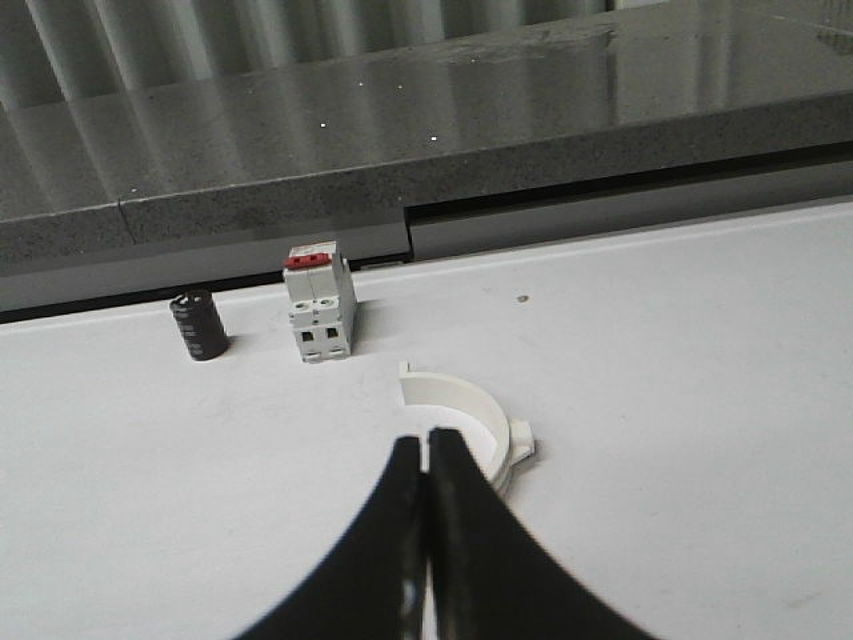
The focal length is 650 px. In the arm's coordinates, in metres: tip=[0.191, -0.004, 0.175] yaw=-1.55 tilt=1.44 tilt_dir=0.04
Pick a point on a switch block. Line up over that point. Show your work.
Switch block: at (319, 304)
Spot straight below the gripper: below the image
Gap right in the image ≈ -0.098 m
Gap up in the image ≈ 0.311 m
Image right, in the arm's axes = (cos(yaw), sin(yaw)) = (cos(-1.55), sin(-1.55)) = (0.021, -1.000)
Image up, in the arm's axes = (-sin(yaw), cos(yaw)) = (1.000, 0.021)
Move = gap right · image right + gap up · image up = -0.098 · (0.021, -1.000) + 0.311 · (1.000, 0.021) = (0.309, 0.105) m
New position = tip + move = (0.191, -0.004) + (0.309, 0.105) = (0.500, 0.101) m
Length of the move = √(0.309² + 0.105²) = 0.326 m
Lined up before moving (within 0.02 m)? 0.326 ≥ 0.02, so no
